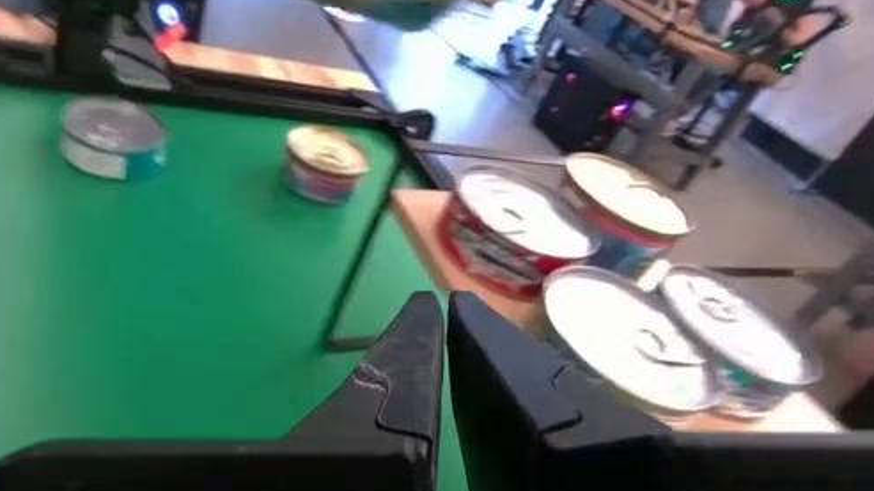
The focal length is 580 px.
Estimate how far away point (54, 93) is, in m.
0.575
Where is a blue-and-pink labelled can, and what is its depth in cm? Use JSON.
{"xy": [624, 202], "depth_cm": 35.5}
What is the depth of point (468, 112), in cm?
333.7
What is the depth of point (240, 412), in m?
0.364
